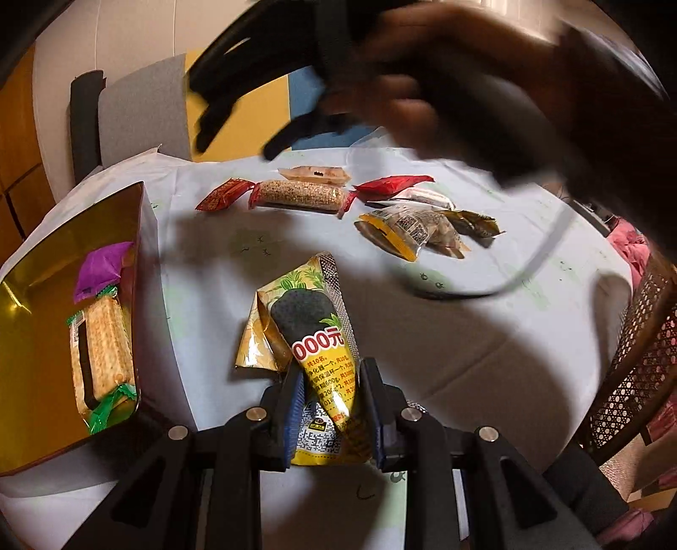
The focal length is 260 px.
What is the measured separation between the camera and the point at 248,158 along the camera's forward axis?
0.39 meters

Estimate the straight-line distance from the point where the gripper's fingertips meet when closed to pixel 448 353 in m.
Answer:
0.08

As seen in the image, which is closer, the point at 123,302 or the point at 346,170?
the point at 123,302

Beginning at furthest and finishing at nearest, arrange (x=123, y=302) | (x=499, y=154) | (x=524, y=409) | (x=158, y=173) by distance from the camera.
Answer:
1. (x=158, y=173)
2. (x=123, y=302)
3. (x=524, y=409)
4. (x=499, y=154)

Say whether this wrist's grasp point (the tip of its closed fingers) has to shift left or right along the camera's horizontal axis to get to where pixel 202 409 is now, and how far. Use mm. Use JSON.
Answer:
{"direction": "left", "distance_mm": 73}

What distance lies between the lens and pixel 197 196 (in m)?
0.28

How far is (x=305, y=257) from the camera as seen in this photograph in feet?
0.69

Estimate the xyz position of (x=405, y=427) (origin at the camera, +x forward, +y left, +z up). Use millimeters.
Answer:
(73, -23, -42)

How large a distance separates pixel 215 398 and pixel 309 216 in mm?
194

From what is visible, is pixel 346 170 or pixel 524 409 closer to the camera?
pixel 524 409

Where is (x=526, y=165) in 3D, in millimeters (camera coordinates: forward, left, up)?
(62, -67, 45)

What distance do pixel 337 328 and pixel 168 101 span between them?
1.02 metres

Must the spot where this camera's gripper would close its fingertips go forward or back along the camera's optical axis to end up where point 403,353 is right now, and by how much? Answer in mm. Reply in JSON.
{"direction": "forward", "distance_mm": 25}

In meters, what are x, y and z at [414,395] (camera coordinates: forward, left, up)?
(0.136, -0.047, -0.057)

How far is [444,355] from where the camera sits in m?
0.16

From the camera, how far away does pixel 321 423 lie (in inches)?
3.99

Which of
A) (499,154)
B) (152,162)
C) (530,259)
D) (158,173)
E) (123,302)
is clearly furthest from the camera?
(152,162)

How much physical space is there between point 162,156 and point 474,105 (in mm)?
829

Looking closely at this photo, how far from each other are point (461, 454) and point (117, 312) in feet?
0.69

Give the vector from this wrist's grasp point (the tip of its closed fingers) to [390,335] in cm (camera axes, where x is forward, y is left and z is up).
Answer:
(3.4, -3.8, 0.9)

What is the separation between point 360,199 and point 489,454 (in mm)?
292

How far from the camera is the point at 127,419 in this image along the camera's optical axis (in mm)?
64

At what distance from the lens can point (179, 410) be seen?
0.10 metres

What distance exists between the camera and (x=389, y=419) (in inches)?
3.04

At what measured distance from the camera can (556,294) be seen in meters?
0.21

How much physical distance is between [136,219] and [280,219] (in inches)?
7.13

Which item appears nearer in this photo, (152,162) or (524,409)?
(524,409)
